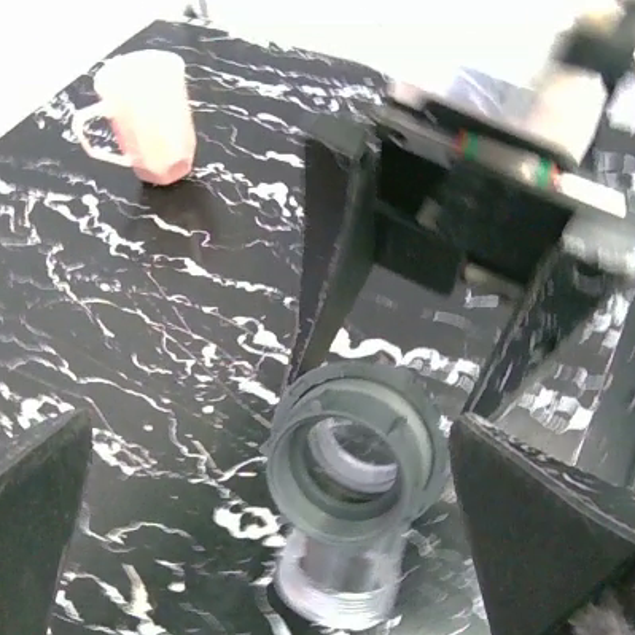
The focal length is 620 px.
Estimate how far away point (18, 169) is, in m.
0.70
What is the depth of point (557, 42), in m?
0.12
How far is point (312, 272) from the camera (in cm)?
22.7
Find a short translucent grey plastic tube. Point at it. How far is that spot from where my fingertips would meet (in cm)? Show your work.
Where the fingertips would meet: at (268, 425), depth ≈ 14.9 cm
Short translucent grey plastic tube: at (357, 446), depth ≈ 24.3 cm
Ahead = object depth − fingertip depth = 24.3 − 14.9 = 9.4 cm
Right of the fingertips ≈ 3.4 cm
Down from the fingertips ≈ 2.0 cm
Total distance = √(ahead² + right² + down²) = √(9.4² + 3.4² + 2.0²) = 10.2 cm
